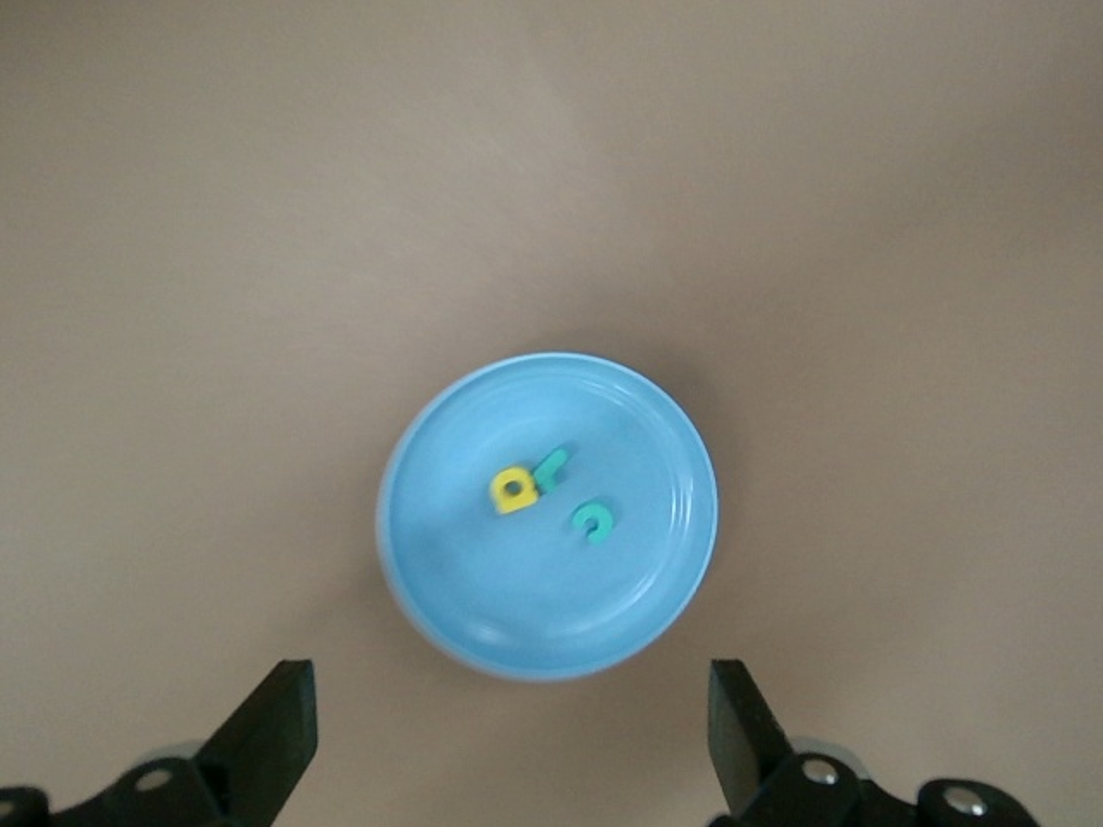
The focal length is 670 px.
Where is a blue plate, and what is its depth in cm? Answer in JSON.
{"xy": [514, 593], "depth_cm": 41.0}
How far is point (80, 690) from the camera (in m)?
0.390
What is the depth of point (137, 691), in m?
0.395
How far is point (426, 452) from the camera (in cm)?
38.5
